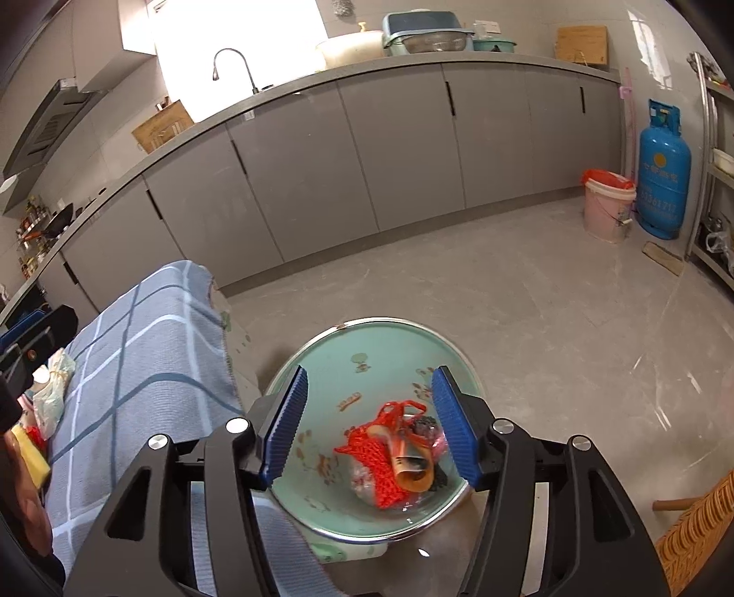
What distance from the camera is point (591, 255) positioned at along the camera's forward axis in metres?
0.861

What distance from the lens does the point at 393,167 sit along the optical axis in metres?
1.017

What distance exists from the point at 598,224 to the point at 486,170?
566mm

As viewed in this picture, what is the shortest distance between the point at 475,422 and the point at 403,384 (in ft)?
1.015

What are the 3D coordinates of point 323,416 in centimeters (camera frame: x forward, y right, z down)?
(35.2, -5.8, 15.2)

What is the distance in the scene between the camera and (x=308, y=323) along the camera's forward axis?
3.248ft

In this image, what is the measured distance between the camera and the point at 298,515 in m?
0.184

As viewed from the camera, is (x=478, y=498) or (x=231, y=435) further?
(x=478, y=498)

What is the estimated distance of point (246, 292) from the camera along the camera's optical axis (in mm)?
1268

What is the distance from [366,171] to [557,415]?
1019 mm

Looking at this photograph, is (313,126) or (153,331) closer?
(153,331)

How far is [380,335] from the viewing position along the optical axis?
312 millimetres

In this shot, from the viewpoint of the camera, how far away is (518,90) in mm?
833

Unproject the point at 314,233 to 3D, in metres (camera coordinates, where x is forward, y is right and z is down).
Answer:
(1.142, -0.220, -0.282)

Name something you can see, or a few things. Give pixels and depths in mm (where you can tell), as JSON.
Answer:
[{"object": "basin", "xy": [367, 349], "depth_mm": 330}, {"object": "net bag", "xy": [383, 454]}]

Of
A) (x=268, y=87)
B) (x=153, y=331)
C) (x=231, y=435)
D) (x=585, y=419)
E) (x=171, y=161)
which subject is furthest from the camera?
(x=268, y=87)

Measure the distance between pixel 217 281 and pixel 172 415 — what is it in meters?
1.174

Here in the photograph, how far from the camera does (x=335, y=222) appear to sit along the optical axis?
1.127m
